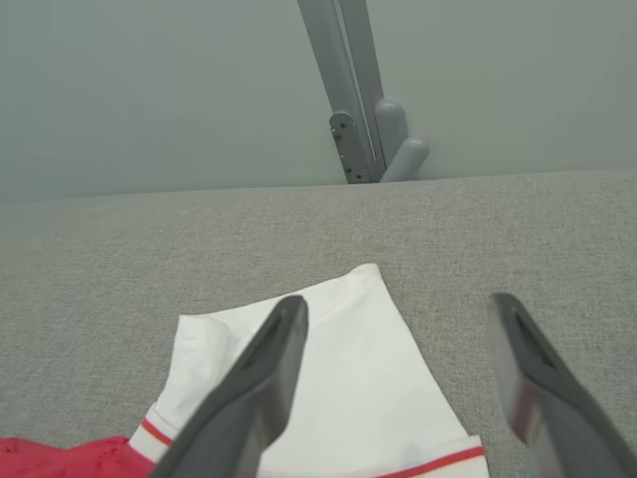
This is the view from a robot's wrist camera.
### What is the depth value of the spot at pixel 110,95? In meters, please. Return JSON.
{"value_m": 0.685}

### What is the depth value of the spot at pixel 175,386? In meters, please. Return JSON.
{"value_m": 0.223}

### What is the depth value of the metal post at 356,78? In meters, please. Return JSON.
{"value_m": 0.591}

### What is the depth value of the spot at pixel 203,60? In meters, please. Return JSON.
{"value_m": 0.610}

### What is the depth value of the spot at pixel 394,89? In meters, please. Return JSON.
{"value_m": 0.592}

